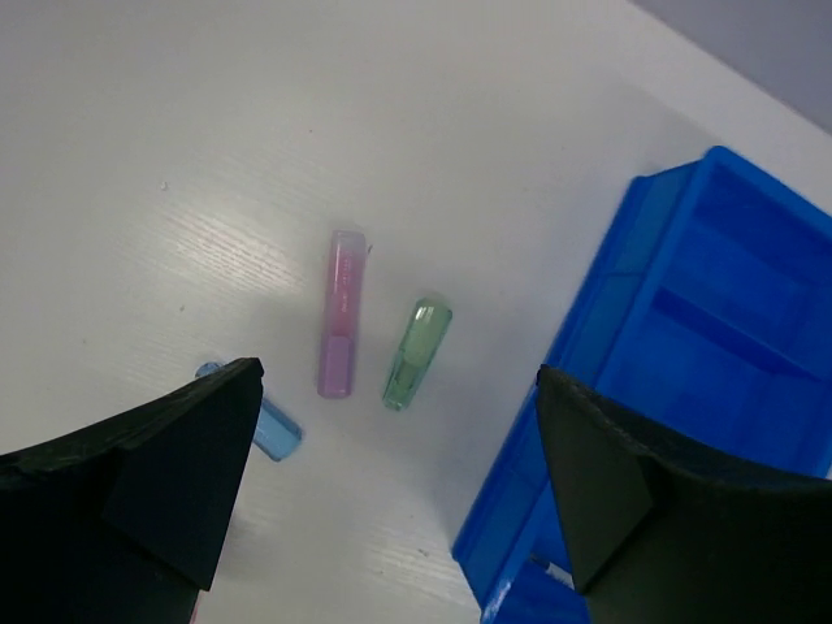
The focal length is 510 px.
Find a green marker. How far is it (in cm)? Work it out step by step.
Location: (432, 317)
Endpoints: (391, 407), (439, 300)
Span in the image = sqrt((439 - 391)^2 + (407 - 300)^2) = 117 px
True span ≈ 8.5 cm
Distance from the camera = focal length * true span / span in the image = 510 * 8.5 / 117 = 37.1 cm
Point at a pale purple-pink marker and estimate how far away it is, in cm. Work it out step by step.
Location: (347, 254)
Endpoints: (332, 396), (350, 232)
Span in the image = sqrt((350 - 332)^2 + (396 - 232)^2) = 165 px
True span ≈ 11.5 cm
Distance from the camera = focal length * true span / span in the image = 510 * 11.5 / 165 = 35.5 cm
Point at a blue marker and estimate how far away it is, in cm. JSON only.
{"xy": [278, 434], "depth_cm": 34.9}
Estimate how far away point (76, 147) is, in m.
0.323
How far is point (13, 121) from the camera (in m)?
0.316
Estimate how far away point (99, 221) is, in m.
0.329
